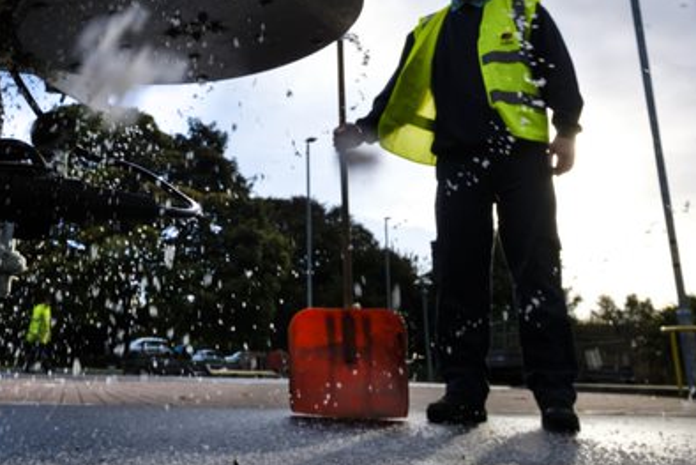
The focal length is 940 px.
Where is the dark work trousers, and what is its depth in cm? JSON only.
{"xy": [525, 262], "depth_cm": 337.2}
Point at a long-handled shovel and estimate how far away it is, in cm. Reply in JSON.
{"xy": [348, 336], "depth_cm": 363.8}
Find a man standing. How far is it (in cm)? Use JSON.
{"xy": [486, 172], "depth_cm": 349.0}
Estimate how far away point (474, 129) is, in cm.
348.3
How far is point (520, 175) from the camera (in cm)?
341.4
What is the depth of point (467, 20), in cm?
374.2
